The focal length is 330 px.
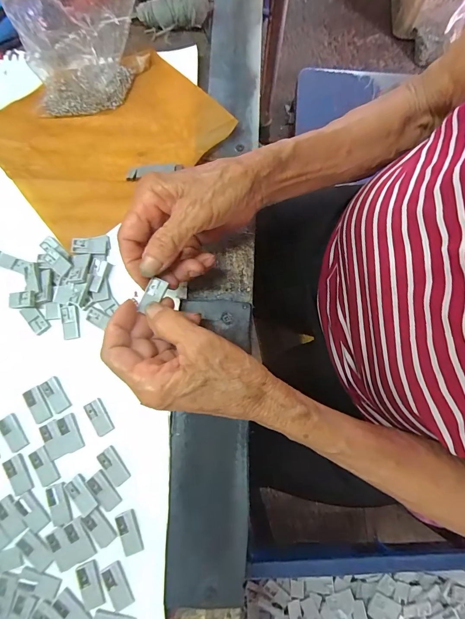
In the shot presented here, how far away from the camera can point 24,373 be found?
0.267 m

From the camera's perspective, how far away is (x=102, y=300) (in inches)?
10.91

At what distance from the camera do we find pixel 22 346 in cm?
27.4

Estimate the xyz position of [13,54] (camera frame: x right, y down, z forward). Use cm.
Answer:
(-23.4, -27.3, 35.0)

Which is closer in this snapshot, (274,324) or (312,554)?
(312,554)

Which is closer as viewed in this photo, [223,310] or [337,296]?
[223,310]

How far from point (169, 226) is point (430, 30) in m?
1.519

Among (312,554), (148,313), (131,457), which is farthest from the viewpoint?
(312,554)

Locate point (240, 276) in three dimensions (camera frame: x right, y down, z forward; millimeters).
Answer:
(7, -29, 287)

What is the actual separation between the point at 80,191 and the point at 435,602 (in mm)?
547

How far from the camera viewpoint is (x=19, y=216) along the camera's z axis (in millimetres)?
295

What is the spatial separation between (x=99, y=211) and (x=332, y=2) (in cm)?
154.4

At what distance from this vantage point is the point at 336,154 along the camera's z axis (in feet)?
0.896

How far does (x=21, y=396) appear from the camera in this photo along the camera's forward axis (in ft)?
0.856

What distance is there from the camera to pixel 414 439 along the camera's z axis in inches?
9.02

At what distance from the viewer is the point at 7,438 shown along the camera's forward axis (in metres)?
0.253

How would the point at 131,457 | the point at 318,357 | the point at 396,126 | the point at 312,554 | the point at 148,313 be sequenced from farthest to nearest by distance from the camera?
the point at 318,357, the point at 312,554, the point at 396,126, the point at 131,457, the point at 148,313

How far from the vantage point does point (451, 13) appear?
1.111m

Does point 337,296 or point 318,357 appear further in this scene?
point 318,357

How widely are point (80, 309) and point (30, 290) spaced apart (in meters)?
0.046

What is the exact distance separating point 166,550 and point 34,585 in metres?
0.099

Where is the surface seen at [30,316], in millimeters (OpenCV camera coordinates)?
(-171, 6, 278)

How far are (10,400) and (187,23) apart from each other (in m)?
0.406
